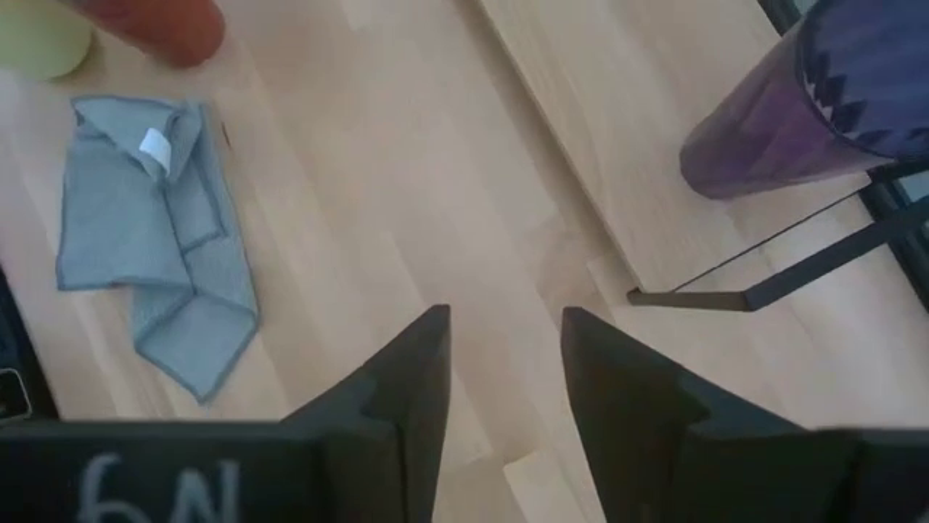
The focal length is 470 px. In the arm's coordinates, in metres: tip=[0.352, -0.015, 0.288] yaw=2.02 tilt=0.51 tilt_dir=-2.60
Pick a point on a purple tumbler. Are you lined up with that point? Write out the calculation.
Purple tumbler: at (823, 115)
Spot straight below the gripper: (493, 335)
Gap right in the picture ≈ 0.152 m
Gap up in the picture ≈ 0.102 m
Picture right, in the arm's axes = (cos(yaw), sin(yaw)) = (cos(2.02), sin(2.02)) = (-0.434, 0.901)
Picture up, in the arm's axes = (-sin(yaw), cos(yaw)) = (-0.901, -0.434)
Move = gap right × picture right + gap up × picture up = 0.152 × (-0.434, 0.901) + 0.102 × (-0.901, -0.434) = (-0.158, 0.093) m
Goal = tip + move = (0.352, -0.015) + (-0.158, 0.093) = (0.194, 0.078) m
Distance to move = √((-0.158)² + 0.093²) = 0.183 m
Lined up (within 0.02 m)? 0.183 ≥ 0.02, so no
